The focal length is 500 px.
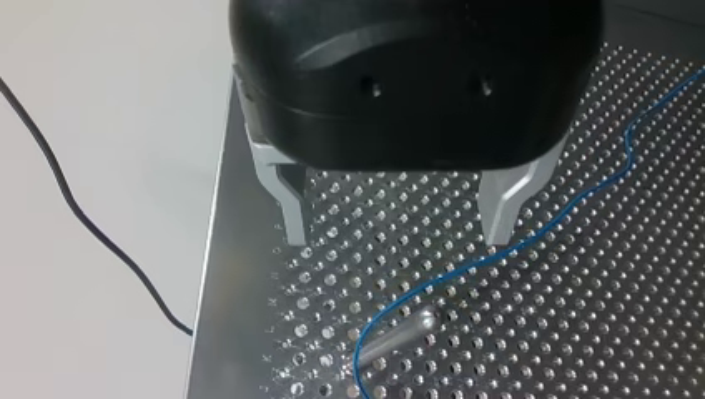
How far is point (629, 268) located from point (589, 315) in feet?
0.237

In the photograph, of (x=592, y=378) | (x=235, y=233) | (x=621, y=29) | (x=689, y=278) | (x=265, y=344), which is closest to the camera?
(x=265, y=344)

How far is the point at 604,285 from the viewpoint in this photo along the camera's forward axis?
452 millimetres

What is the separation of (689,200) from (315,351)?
417 millimetres

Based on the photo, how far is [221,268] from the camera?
37.1 centimetres

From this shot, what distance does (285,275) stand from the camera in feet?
1.250

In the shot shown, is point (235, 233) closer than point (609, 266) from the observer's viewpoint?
Yes

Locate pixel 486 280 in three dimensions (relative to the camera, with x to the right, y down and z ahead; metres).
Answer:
(0.107, 0.054, 0.423)

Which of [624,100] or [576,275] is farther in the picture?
[624,100]

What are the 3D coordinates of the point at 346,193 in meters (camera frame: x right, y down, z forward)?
(-0.010, -0.018, 0.421)

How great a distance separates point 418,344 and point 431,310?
0.161 metres

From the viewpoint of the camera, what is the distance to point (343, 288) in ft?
1.276

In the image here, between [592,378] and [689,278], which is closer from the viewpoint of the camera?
[592,378]

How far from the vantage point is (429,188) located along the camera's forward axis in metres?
0.444

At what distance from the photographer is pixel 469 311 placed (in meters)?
0.408

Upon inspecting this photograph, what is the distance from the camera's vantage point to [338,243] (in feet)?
1.317

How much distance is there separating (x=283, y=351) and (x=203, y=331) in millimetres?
57

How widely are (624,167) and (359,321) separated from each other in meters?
0.327

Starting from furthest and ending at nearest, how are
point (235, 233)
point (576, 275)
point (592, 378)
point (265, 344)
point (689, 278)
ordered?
point (689, 278) → point (576, 275) → point (592, 378) → point (235, 233) → point (265, 344)

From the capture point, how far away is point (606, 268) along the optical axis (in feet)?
1.507

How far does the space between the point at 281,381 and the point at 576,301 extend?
0.261m

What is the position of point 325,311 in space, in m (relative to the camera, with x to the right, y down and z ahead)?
(-0.025, 0.072, 0.378)

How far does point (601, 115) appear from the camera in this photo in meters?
0.535
